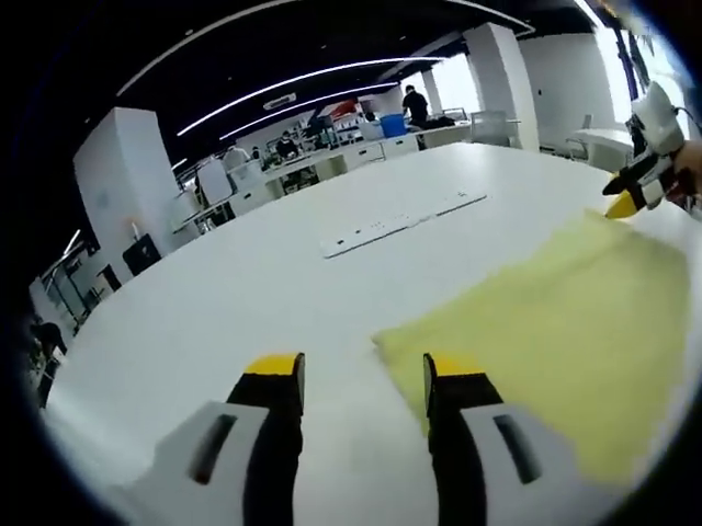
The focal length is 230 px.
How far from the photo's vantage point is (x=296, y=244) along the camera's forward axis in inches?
15.56

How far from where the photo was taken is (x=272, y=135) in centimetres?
559.9

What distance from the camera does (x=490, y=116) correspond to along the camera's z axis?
2.061 metres

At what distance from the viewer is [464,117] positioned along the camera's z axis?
3.468m

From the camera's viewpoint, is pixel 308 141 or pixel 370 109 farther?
pixel 308 141

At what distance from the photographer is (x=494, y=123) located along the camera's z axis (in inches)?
80.39

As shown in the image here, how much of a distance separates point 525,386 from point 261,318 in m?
0.265

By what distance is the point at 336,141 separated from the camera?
528.0 cm

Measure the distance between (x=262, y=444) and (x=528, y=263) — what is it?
25.4 cm

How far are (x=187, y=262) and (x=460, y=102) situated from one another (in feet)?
20.283

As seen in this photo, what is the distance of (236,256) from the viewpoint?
44.1 centimetres

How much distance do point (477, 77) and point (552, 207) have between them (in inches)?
189.57

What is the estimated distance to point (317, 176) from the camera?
185.49 inches

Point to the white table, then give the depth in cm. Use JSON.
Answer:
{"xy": [241, 296], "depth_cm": 30.0}

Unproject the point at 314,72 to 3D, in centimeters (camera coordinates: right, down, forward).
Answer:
(-98.5, -385.5, 363.2)

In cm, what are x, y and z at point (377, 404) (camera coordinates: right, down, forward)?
(1.1, 10.0, 13.4)

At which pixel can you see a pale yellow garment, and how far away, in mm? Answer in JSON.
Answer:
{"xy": [548, 312], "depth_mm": 136}

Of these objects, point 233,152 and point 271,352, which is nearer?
point 271,352

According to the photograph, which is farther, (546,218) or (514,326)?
(546,218)
